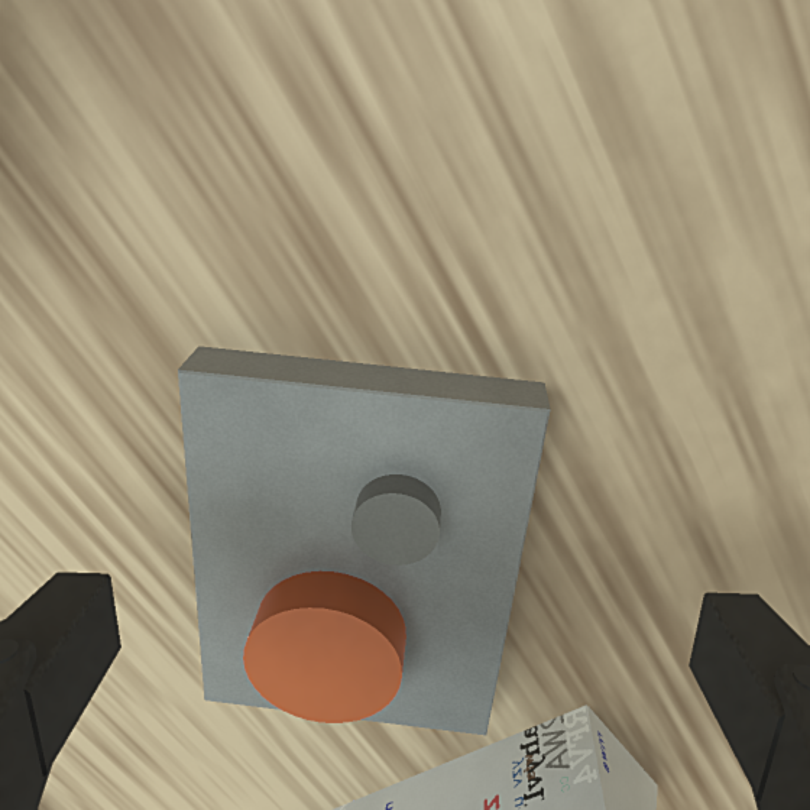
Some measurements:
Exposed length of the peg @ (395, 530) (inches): 0.3
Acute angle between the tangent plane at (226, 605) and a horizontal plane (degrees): 0
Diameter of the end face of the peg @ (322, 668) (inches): 1.5
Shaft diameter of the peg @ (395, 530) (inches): 0.8
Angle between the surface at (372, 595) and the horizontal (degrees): 89
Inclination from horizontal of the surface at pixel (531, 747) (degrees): 90
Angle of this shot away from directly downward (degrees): 28
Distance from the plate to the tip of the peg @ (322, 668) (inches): 0.5
